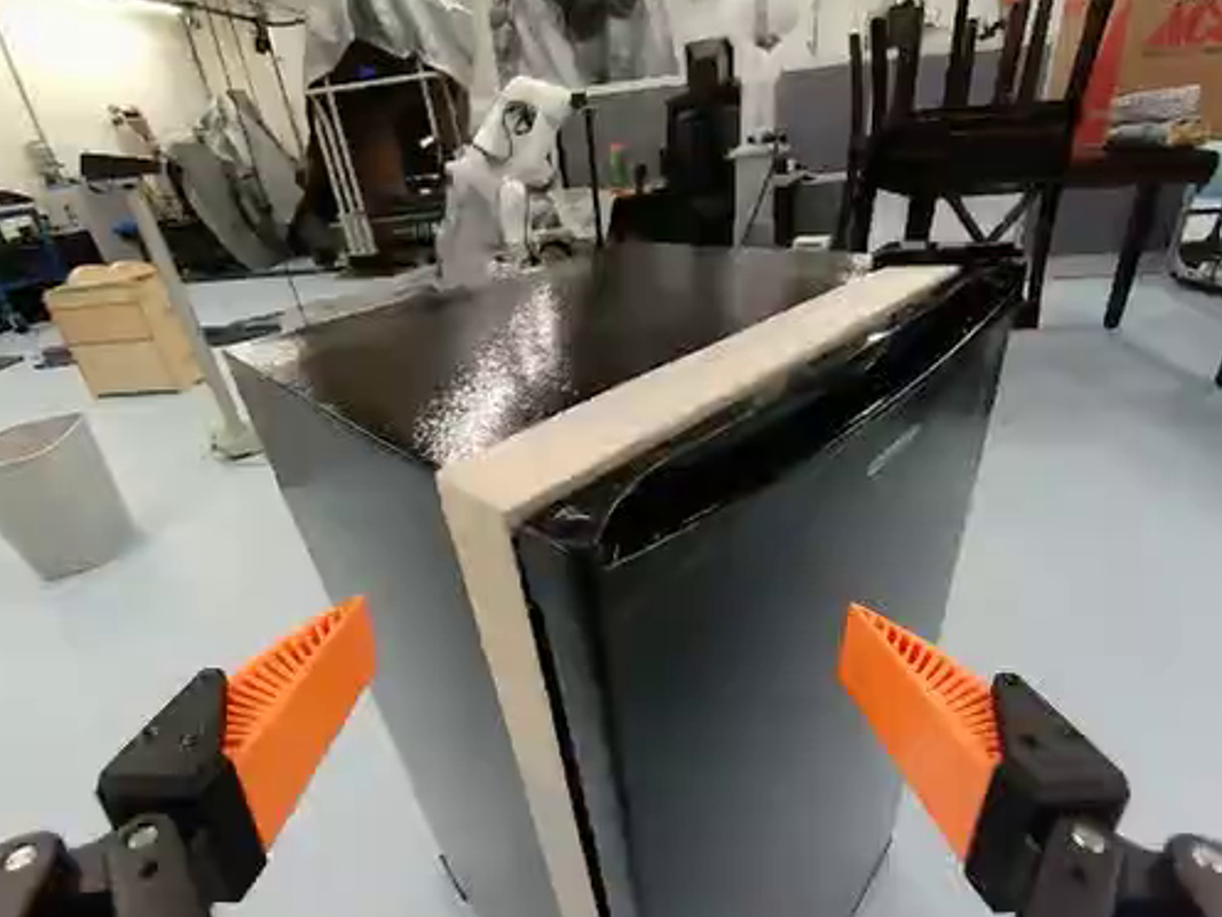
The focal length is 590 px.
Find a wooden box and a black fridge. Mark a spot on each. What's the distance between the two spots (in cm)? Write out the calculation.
Wooden box: pixel (112, 311), depth: about 281.3 cm
Black fridge: pixel (609, 484), depth: about 22.6 cm
Offset across the image: about 259.6 cm
Depth offset = 281.3 - 22.6 = 258.7 cm
Total distance = sqrt(offset across the image^2 + depth offset^2) = sqrt(259.6^2 + 258.7^2) = 366.5 cm
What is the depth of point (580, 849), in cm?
32.0
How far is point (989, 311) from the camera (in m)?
0.429
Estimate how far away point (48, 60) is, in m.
5.740
